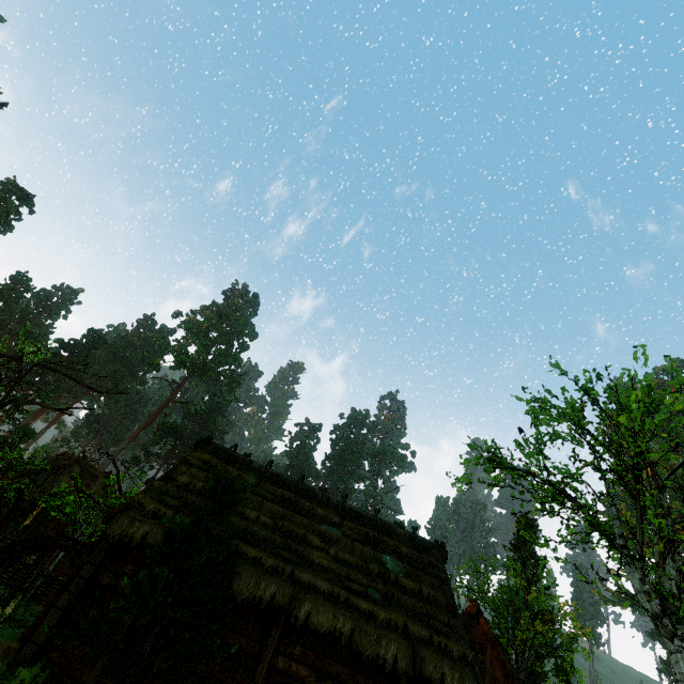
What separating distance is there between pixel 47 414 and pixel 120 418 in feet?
41.0

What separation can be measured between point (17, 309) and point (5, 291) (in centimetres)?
359

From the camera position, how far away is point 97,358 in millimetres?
64812

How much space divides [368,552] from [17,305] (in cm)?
7483

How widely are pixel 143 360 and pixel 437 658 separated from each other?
2791 inches

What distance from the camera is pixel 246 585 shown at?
1037cm

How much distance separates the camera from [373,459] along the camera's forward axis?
74.9 m

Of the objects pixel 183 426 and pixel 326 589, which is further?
pixel 183 426

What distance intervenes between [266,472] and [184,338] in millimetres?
65015

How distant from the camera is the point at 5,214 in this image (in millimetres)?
48500

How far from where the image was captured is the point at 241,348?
7138 centimetres

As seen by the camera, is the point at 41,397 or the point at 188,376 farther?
the point at 188,376

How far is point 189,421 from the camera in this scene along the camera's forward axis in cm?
6769

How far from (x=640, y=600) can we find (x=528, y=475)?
484cm

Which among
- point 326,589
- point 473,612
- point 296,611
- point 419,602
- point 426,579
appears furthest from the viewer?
point 473,612

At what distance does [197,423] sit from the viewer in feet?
212

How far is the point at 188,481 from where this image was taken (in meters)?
13.2

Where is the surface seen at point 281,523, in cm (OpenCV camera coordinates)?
(-233, 699, 1320)

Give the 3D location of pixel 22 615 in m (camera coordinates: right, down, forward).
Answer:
(-10.87, 9.30, 11.65)

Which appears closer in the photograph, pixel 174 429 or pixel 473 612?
pixel 473 612

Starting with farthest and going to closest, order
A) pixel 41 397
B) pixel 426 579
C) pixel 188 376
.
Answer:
1. pixel 188 376
2. pixel 41 397
3. pixel 426 579

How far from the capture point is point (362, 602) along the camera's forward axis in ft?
36.7

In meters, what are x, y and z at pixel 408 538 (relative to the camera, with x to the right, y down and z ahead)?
(3.08, 9.03, 15.75)
